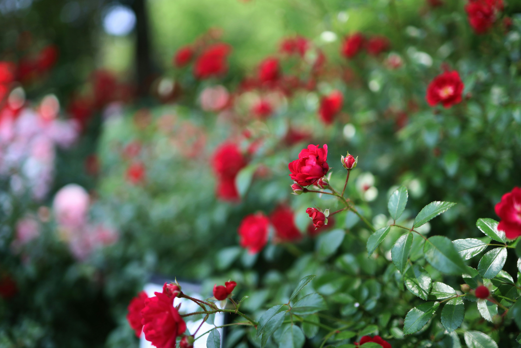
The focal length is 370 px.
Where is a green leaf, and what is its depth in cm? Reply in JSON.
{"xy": [444, 255], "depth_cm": 25.9}
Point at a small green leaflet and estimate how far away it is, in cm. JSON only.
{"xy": [431, 212], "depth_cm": 28.3}
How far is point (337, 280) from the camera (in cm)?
40.0
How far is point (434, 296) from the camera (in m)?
0.306
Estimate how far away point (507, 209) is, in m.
0.260
